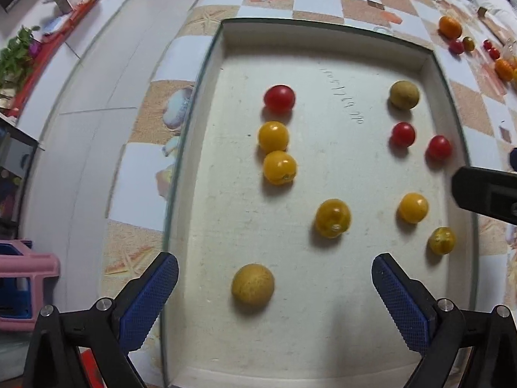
If the screen darkens row by row starting at the top, which of the red cherry tomato @ (279,99) or the yellow tomato @ (332,219) goes dark first?
A: the red cherry tomato
B: the yellow tomato
-> A
Suppose the wrist-camera picture is spun 180 degrees. Of the red cherry tomato @ (279,99) or the yellow tomato @ (332,219), which ends up closer to the image's top?
A: the red cherry tomato
B: the yellow tomato
-> B
